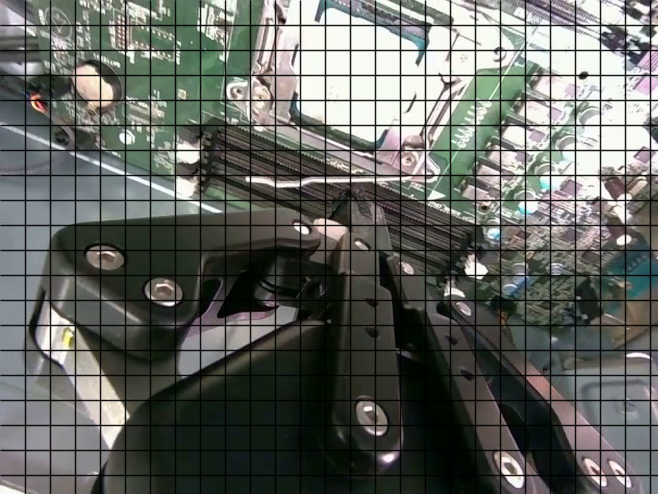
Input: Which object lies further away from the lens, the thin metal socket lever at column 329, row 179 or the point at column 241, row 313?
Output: thin metal socket lever at column 329, row 179
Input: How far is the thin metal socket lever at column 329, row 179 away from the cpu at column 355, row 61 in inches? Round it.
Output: 2
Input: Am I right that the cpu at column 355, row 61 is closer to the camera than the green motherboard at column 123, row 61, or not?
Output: yes
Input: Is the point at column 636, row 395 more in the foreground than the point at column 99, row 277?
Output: no
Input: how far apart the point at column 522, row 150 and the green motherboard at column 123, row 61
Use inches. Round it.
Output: 7
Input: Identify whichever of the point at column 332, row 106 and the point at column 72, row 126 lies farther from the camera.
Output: point at column 72, row 126
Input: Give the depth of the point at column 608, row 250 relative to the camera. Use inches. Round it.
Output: 8
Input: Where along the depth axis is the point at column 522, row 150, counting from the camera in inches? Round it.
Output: 7
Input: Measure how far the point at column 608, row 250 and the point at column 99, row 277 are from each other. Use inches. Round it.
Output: 9
